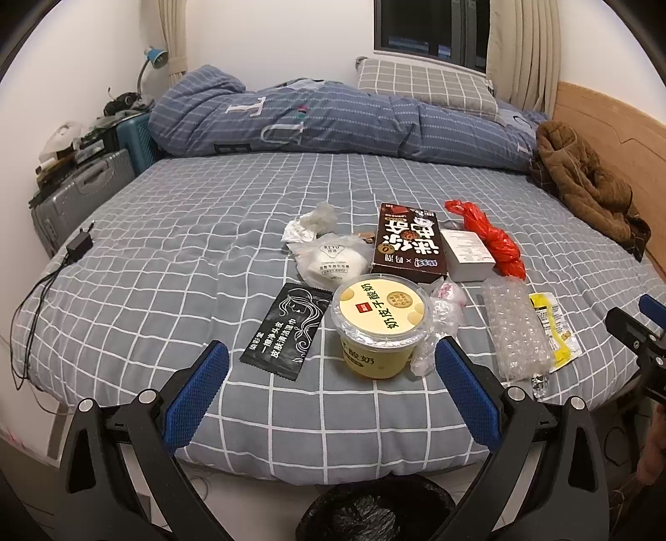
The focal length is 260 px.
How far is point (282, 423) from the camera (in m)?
0.195
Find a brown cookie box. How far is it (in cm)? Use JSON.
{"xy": [408, 245], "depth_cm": 31.3}
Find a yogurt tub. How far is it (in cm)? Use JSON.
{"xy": [382, 314], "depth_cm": 20.1}
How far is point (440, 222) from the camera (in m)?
0.452
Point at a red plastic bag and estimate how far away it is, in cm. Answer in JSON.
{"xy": [503, 249], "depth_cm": 32.2}
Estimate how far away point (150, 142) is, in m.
0.788
